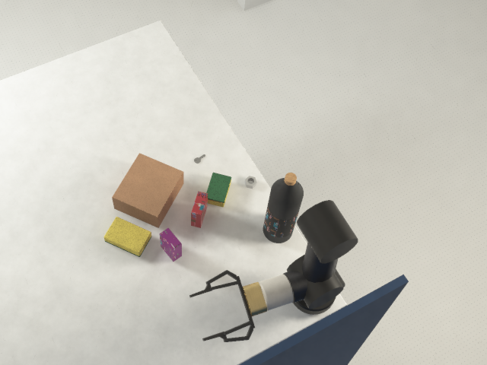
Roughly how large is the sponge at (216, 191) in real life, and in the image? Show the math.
Real size ≈ 9.4 cm
Endpoints: (213, 204), (222, 175)
Size in pixels = √((222 - 213)² + (204 - 175)²) = 30 px
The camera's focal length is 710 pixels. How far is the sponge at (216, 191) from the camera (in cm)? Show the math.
Distance from the camera = focal length × real size / size in pixels = 710 × 9.4 / 30 = 222.5 cm
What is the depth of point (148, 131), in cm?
222.3
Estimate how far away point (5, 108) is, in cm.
223.1
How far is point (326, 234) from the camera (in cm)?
155.4
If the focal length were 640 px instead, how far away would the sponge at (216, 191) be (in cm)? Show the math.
Distance from the camera = focal length × real size / size in pixels = 640 × 9.4 / 30 = 200.5 cm
